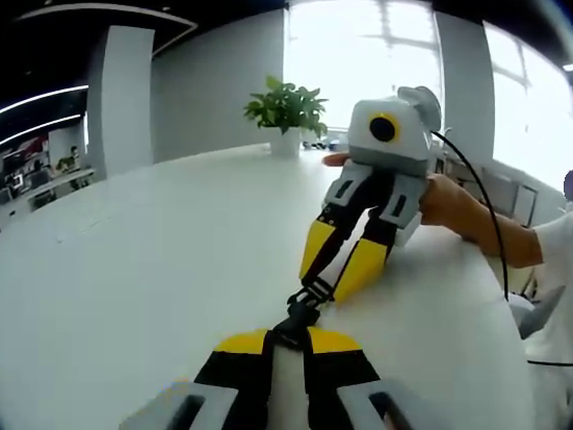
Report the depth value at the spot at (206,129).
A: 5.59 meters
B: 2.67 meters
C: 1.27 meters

B

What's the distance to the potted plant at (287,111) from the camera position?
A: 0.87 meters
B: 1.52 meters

A

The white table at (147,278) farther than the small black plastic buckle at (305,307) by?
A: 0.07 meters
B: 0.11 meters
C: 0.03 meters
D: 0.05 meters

C

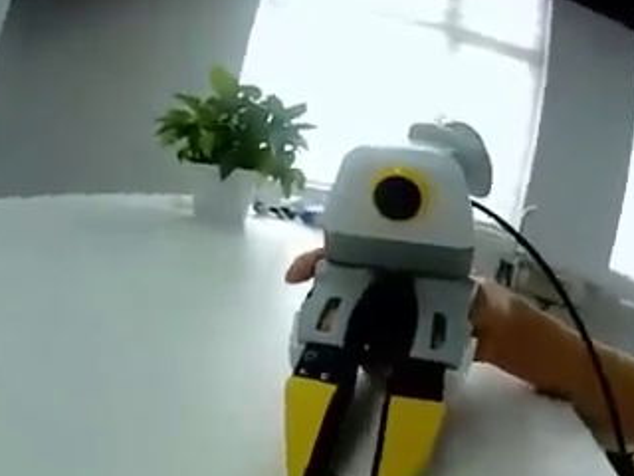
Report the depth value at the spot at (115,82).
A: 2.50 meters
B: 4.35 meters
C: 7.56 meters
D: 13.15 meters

A

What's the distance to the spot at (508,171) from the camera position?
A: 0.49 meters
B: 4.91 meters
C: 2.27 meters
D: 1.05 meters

C

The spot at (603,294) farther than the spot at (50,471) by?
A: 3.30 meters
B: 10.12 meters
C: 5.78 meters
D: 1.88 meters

D

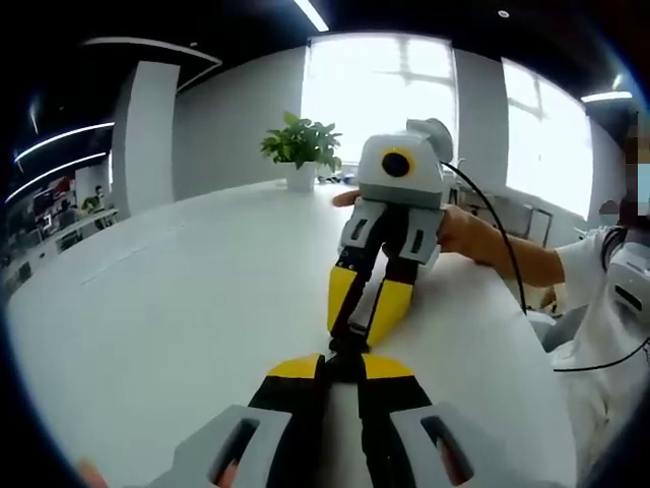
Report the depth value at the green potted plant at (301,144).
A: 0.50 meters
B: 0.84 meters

B

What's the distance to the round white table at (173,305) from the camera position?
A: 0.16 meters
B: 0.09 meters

A

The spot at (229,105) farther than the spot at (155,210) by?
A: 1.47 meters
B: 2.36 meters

A

